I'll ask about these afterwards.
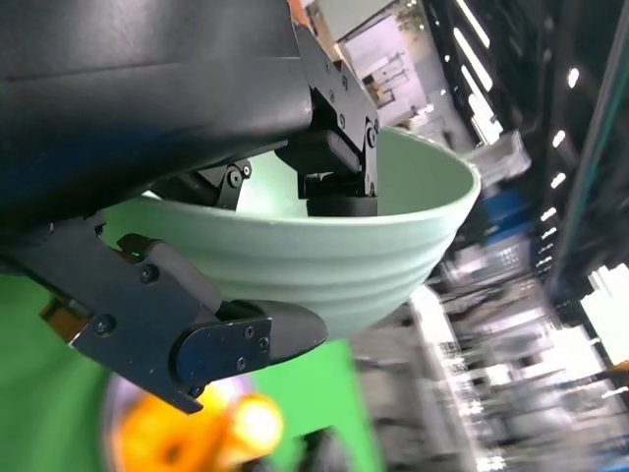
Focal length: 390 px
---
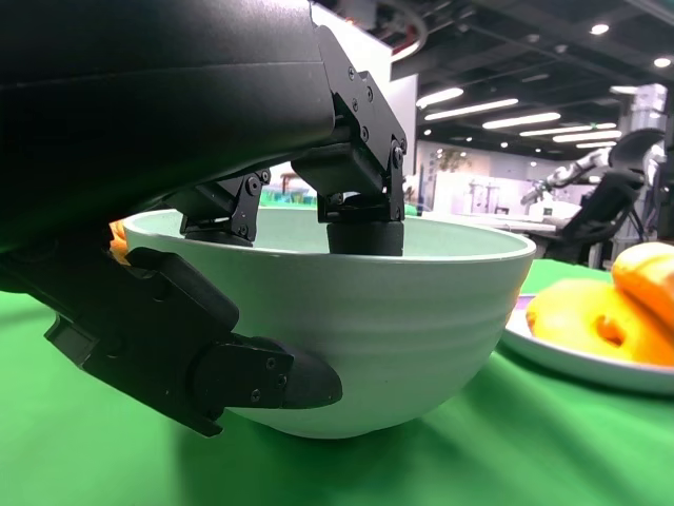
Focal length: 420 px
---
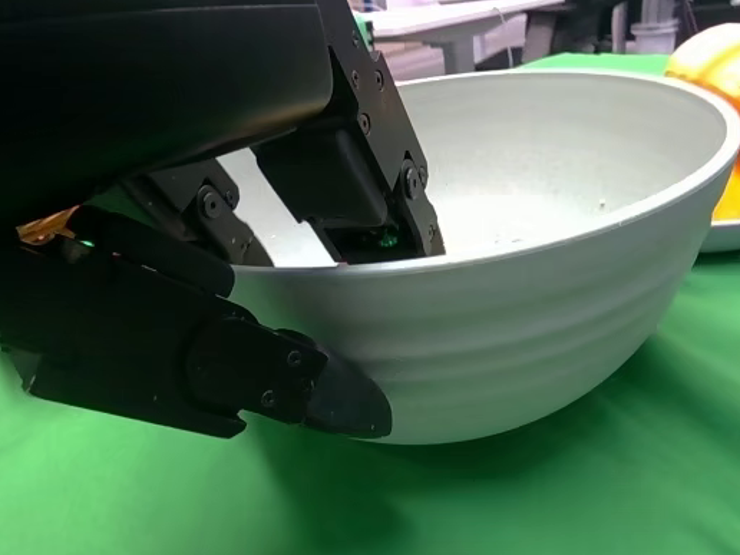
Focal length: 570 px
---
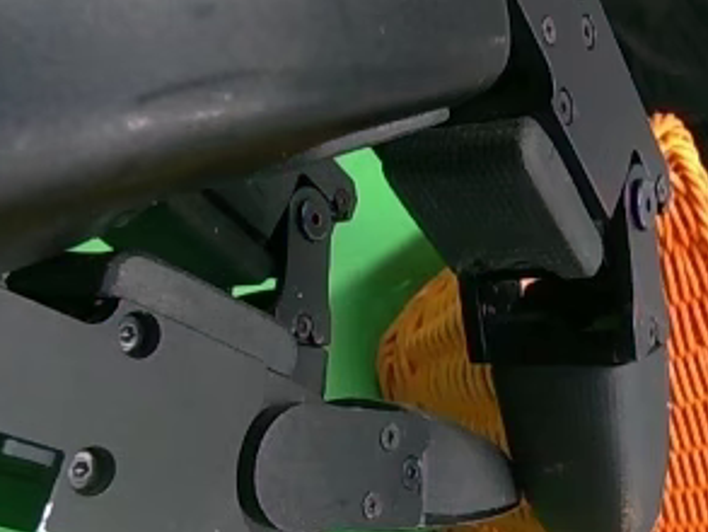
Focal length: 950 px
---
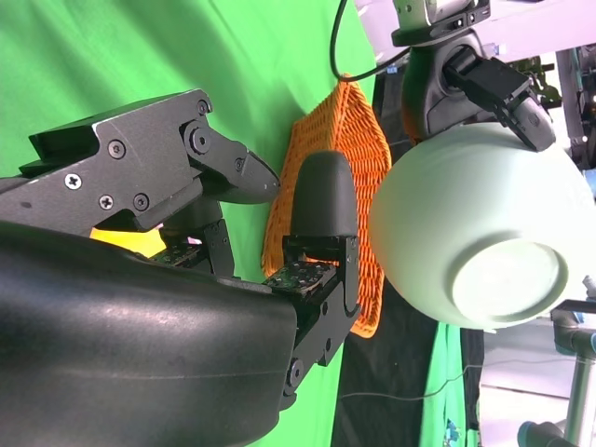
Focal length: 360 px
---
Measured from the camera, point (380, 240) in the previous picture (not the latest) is 356 millimeters away.
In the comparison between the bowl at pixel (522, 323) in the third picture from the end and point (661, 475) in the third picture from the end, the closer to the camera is the bowl at pixel (522, 323) in the third picture from the end.
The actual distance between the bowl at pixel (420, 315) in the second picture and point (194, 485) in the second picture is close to 129 millimeters.
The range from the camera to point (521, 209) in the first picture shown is 5934 millimeters.
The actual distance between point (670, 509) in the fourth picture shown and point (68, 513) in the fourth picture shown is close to 427 millimeters.
